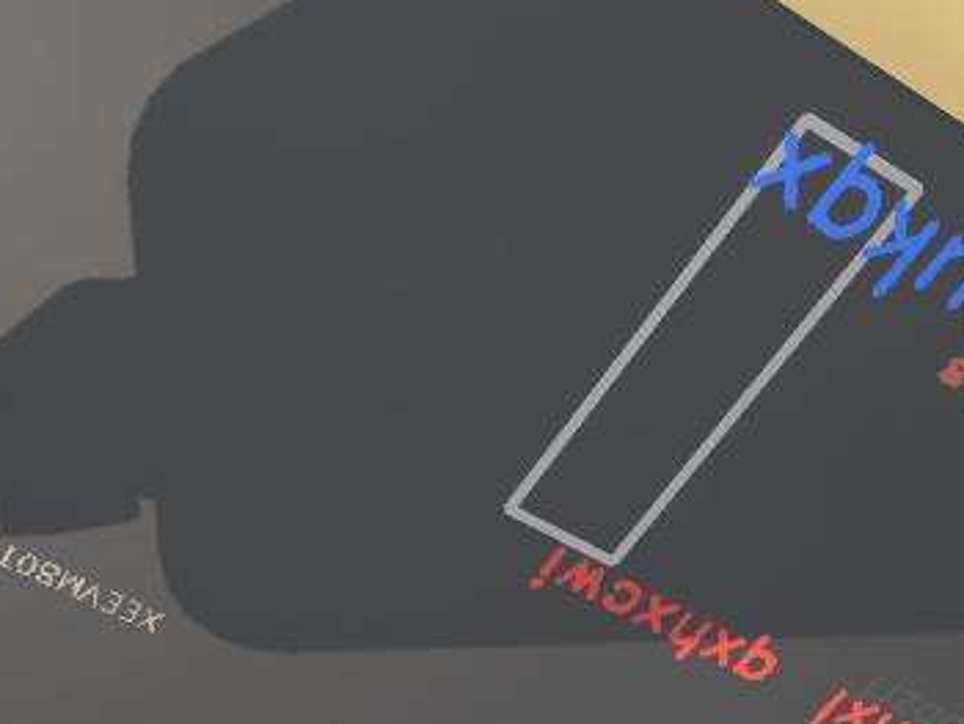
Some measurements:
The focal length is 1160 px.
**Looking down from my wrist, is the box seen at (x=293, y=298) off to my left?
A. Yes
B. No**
A. Yes

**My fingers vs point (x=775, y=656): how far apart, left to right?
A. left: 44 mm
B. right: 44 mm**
B. right: 44 mm

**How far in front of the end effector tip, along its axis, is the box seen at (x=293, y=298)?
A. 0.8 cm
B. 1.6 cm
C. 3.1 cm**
C. 3.1 cm

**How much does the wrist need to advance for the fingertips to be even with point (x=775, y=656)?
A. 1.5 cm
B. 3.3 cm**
B. 3.3 cm

